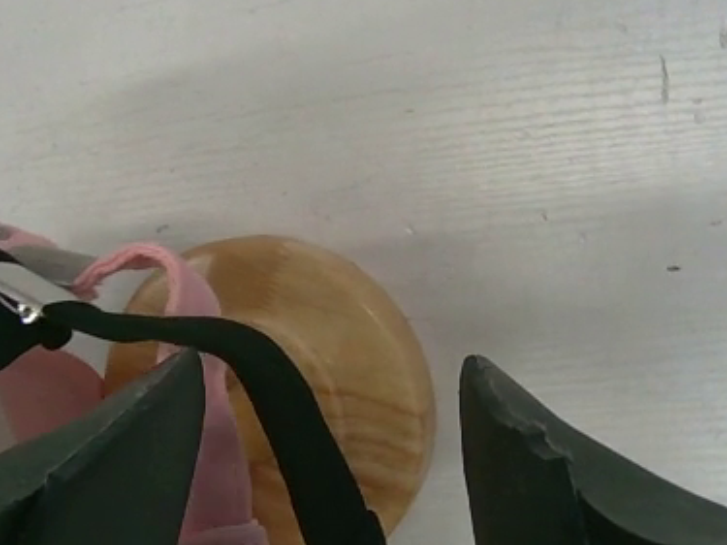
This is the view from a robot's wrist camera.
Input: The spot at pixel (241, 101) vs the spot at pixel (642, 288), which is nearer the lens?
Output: The spot at pixel (642, 288), by the look of it.
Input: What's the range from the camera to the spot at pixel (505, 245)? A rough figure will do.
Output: Roughly 30 cm.
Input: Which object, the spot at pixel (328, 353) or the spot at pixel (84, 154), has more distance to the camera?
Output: The spot at pixel (84, 154) is the farther one.
